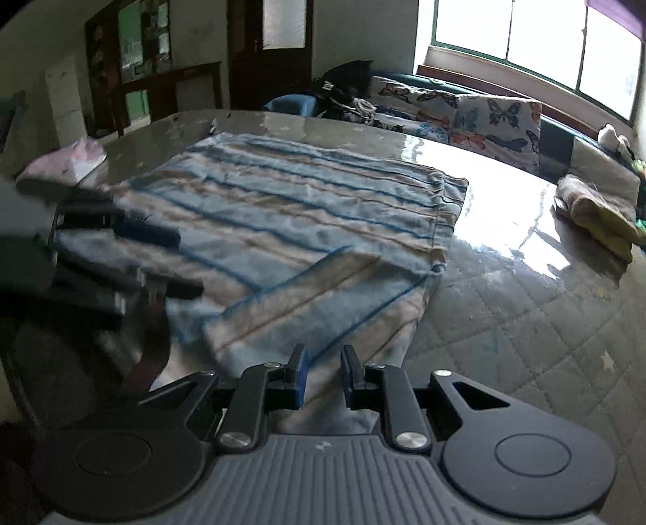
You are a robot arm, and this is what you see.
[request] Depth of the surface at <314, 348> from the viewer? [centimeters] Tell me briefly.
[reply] Measured from the camera, the surface at <314, 348> is 17.8 centimeters away.
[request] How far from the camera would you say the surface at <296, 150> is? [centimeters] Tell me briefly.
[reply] In camera coordinates, the surface at <296, 150> has a depth of 43.2 centimeters.
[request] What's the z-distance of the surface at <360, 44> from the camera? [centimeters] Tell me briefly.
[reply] The depth of the surface at <360, 44> is 164.6 centimeters.
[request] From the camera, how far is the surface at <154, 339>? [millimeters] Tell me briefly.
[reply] The camera is separated from the surface at <154, 339> by 174 millimeters.
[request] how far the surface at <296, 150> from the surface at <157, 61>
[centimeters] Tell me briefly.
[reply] The distance from the surface at <296, 150> to the surface at <157, 61> is 293.6 centimeters.
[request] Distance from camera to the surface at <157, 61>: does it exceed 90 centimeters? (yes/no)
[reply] yes
